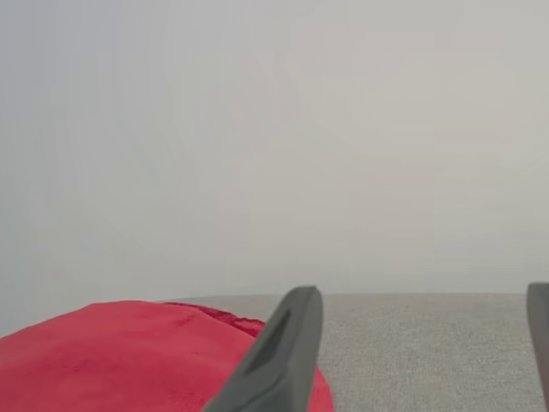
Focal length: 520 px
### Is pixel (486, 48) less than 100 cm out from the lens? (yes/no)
Yes

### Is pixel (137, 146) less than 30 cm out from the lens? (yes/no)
No

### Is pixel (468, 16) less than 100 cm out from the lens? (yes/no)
Yes

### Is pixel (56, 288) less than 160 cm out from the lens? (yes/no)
Yes

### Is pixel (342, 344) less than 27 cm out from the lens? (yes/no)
No

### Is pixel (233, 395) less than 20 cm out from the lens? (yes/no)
Yes

